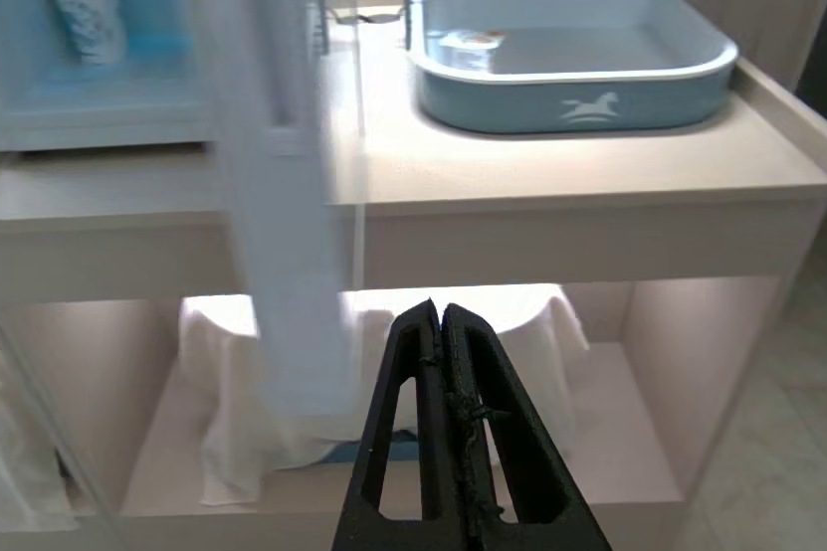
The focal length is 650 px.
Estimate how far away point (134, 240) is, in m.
0.608
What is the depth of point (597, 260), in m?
0.625
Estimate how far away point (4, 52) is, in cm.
63.7
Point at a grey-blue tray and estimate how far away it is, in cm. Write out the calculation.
Position in the image: (573, 94)
Edges: (411, 67), (733, 67)
Size in the image = 733 - 411 = 322 px
Real size ≈ 33.0 cm
Depth = focal length * real size / size in the image = 650 * 33.0 / 322 = 66.6 cm
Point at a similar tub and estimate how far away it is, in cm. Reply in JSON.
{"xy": [470, 43], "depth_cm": 69.4}
